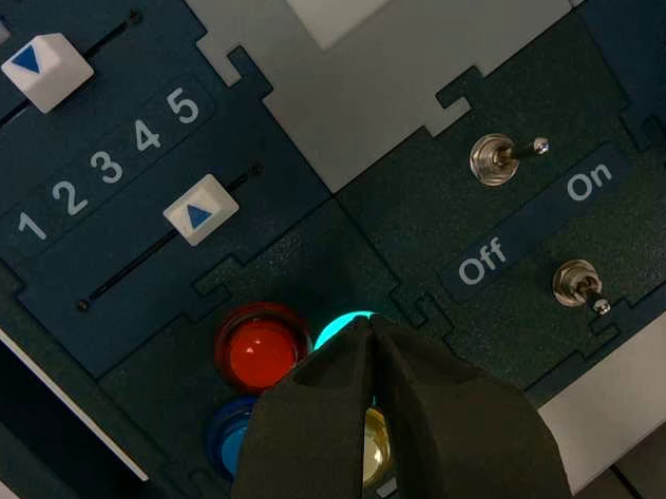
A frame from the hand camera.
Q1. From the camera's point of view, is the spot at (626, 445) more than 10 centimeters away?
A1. yes

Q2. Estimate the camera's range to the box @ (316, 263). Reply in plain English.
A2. Its depth is about 15.0 centimeters.

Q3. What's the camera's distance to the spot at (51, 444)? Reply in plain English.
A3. About 15.9 centimeters.

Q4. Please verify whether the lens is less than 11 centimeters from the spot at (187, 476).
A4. no

